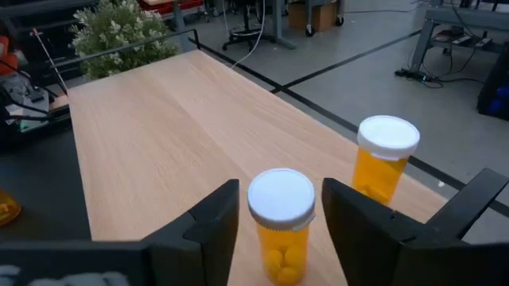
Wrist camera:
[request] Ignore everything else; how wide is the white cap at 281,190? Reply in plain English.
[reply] I'd estimate 25 mm.
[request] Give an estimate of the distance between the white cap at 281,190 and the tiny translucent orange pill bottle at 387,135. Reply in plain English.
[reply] That's roughly 60 mm.
